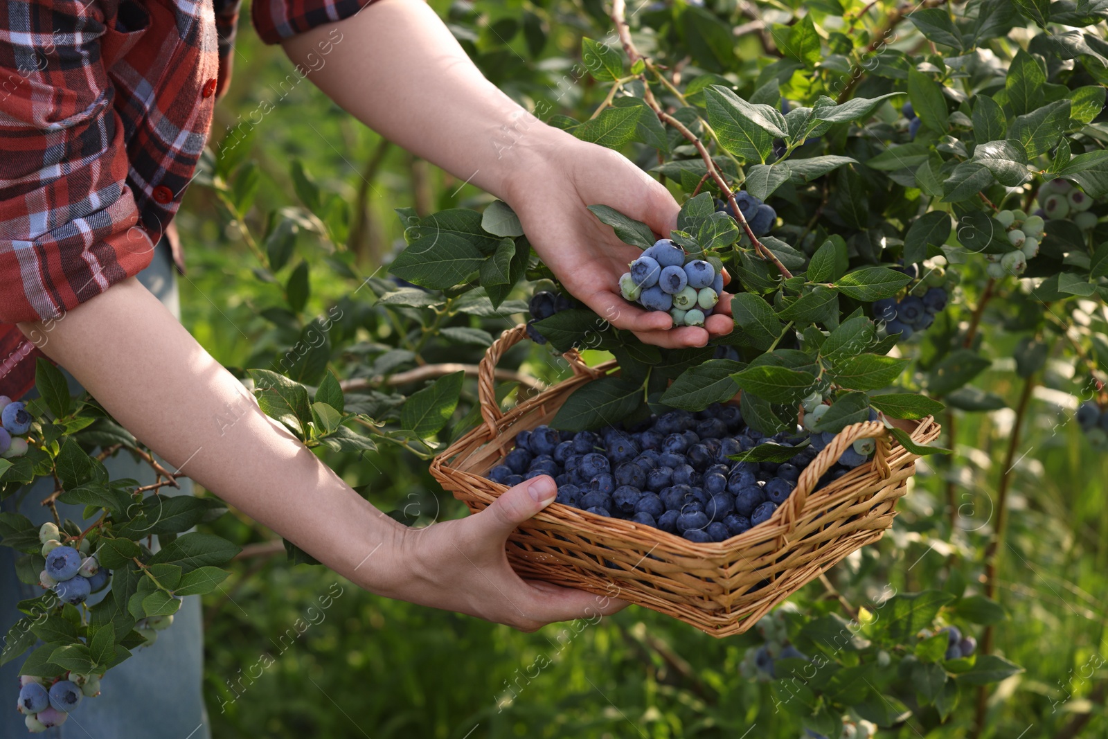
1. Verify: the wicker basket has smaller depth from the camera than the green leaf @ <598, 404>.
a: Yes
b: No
a: Yes
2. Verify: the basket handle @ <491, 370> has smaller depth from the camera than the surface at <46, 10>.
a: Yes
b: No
b: No
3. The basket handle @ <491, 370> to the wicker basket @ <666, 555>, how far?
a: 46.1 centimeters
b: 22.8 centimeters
b: 22.8 centimeters
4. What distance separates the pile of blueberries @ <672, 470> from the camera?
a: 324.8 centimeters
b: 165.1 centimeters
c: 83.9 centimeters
c: 83.9 centimeters
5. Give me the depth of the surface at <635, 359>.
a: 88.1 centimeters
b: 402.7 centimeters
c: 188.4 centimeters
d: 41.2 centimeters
a: 88.1 centimeters
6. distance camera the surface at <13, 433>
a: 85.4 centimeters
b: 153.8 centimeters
a: 85.4 centimeters
